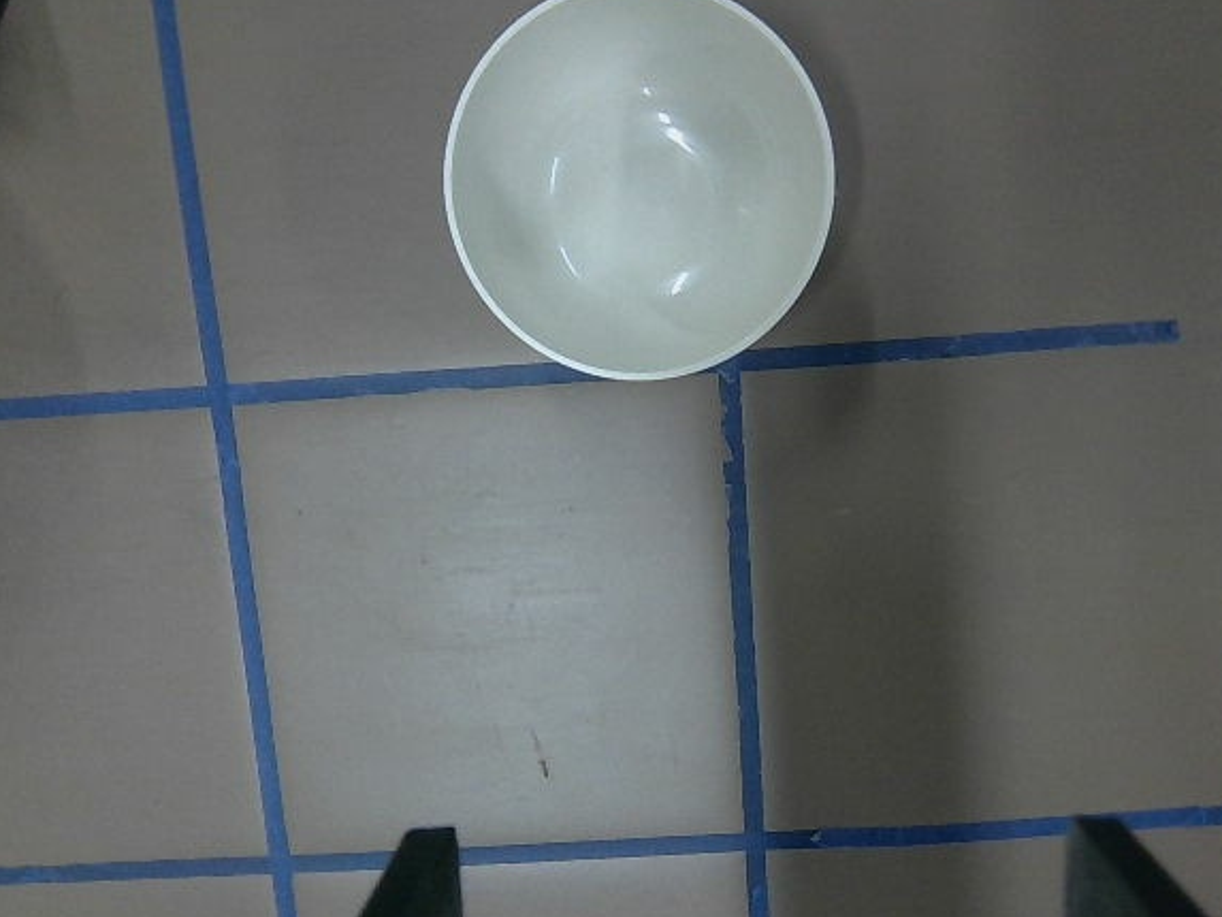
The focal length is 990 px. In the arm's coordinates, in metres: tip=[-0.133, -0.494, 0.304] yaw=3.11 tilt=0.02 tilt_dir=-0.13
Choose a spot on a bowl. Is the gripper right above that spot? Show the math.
Bowl: at (636, 173)
Where the gripper would land: (721, 535)
Error right in the picture ≈ -0.035 m
Error up in the picture ≈ 0.167 m
Picture right, in the arm's axes = (cos(yaw), sin(yaw)) = (cos(3.11), sin(3.11)) = (-1.000, 0.032)
Picture up, in the arm's axes = (-sin(yaw), cos(yaw)) = (-0.032, -1.000)
Move = error right × picture right + error up × picture up = -0.035 × (-1.000, 0.032) + 0.167 × (-0.032, -1.000) = (0.030, -0.168) m
New position = tip + move = (-0.133, -0.494) + (0.030, -0.168) = (-0.103, -0.662) m
Length of the move = √(0.030² + (-0.168)²) = 0.171 m
Lined up (within 0.02 m)? 0.171 ≥ 0.02, so no
